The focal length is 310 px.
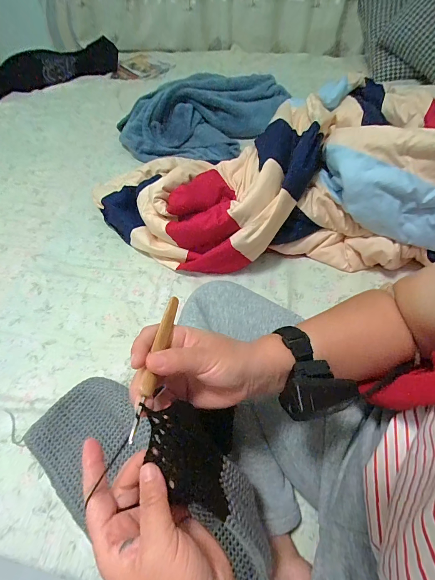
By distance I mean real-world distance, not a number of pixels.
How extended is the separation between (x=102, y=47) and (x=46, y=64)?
24.7 centimetres

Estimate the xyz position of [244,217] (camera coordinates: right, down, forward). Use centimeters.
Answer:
(4.9, -13.4, 56.5)

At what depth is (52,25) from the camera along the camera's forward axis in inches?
60.04

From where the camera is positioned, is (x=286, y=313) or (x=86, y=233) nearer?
(x=286, y=313)

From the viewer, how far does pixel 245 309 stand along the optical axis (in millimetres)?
452

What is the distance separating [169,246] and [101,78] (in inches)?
44.95

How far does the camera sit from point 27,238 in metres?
0.763

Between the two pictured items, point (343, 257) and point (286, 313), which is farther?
point (343, 257)

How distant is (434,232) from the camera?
1.807 ft

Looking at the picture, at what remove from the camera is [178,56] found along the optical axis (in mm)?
1535

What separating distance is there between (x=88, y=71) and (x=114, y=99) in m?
0.272

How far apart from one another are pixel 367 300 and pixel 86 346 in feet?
1.591

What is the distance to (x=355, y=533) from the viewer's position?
298 millimetres

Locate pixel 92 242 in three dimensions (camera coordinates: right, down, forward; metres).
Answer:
(-0.305, -0.116, 0.748)

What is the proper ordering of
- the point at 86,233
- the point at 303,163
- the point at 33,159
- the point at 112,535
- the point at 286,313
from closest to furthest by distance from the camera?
the point at 112,535 → the point at 286,313 → the point at 303,163 → the point at 86,233 → the point at 33,159

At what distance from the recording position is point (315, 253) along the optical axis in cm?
68.0

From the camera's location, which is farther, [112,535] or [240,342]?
[240,342]

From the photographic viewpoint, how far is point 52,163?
0.938m

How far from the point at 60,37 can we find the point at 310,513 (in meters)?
2.172

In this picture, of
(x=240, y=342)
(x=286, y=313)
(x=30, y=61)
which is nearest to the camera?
(x=240, y=342)

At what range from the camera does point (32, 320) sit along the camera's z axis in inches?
24.02

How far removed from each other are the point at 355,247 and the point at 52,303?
25.31 inches

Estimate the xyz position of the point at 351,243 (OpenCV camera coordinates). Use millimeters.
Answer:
(282, -98, 645)
